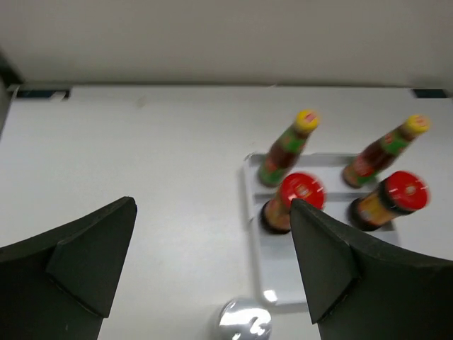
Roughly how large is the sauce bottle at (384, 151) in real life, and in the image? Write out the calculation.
Physical size ≈ 18.6 cm
Edges: (344, 181), (428, 119)
Size in the image = √((428 - 344)² + (181 - 119)²) = 104 px
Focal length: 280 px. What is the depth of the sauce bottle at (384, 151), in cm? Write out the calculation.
Distance from the camera = focal length × physical size / size in the image = 280 × 18.6 / 104 = 50.1 cm
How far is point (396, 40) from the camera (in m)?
0.62
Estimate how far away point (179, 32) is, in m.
0.56
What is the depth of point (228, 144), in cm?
59.8
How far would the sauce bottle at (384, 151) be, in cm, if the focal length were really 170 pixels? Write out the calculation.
Distance from the camera = focal length × physical size / size in the image = 170 × 18.6 / 104 = 30.4 cm
